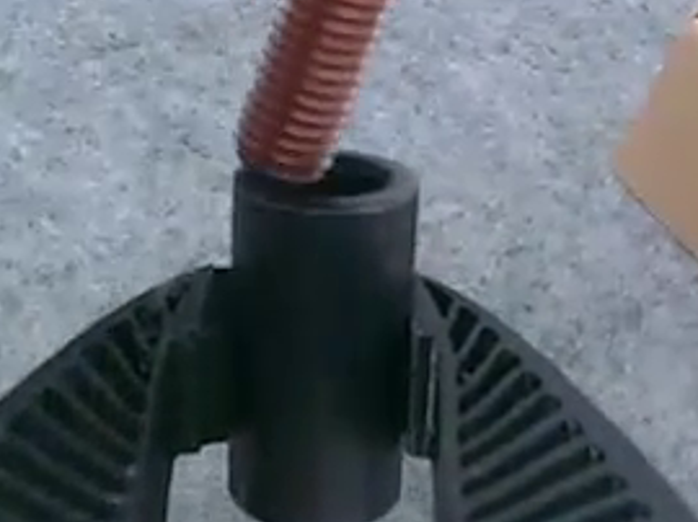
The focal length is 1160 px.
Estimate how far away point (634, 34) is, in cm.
41.5
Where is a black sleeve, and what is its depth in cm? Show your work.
Location: (324, 334)
Edge pixels: (228, 339), (409, 347)
Apparent size = √((409 − 228)² + (347 − 339)²) = 181 px
Physical size ≈ 2.0 cm
Depth = focal length × physical size ÷ apparent size = 1160 × 2.0 ÷ 181 = 12.8 cm
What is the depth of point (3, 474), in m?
0.092
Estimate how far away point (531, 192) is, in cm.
35.3
